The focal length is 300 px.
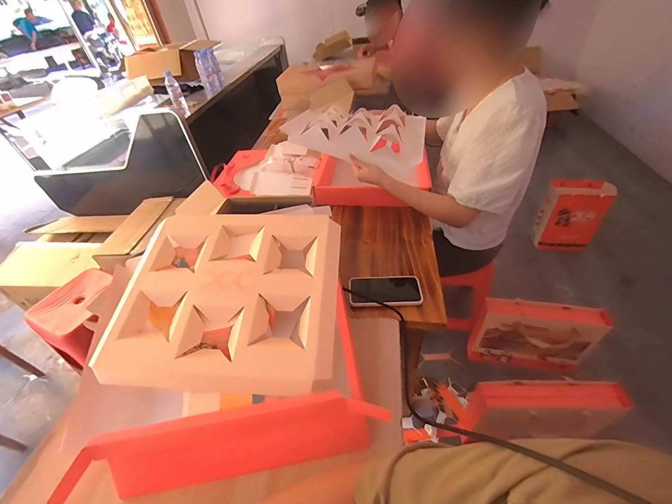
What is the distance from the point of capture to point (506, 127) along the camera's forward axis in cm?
67.4

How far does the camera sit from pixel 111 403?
466 mm

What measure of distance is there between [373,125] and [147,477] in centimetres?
96.3

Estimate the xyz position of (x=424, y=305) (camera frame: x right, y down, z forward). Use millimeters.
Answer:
(186, 112, 639)

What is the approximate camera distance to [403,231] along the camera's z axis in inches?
32.49

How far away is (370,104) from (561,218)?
1.07 metres

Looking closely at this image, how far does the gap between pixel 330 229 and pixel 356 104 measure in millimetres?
1245

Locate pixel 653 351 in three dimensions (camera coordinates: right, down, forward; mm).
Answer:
(1175, 367, 1128)

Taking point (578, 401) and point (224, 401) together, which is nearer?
point (224, 401)

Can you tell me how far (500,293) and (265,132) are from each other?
1.40 m

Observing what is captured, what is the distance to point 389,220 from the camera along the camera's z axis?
2.860ft

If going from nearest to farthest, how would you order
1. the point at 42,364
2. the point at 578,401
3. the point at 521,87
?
the point at 521,87
the point at 578,401
the point at 42,364

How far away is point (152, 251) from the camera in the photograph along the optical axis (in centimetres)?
57.5

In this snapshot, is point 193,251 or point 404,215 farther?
point 404,215

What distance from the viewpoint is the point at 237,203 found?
878 millimetres

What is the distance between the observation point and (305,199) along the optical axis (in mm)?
846

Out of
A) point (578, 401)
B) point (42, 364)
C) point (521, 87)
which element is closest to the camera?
point (521, 87)

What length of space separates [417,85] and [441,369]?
131.7cm

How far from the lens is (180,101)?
1431 millimetres

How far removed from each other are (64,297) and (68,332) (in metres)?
0.17

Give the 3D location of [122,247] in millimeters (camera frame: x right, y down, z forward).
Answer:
(-961, -20, 1372)

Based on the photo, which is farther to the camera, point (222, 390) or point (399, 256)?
point (399, 256)

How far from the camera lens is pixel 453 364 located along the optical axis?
50.22 inches
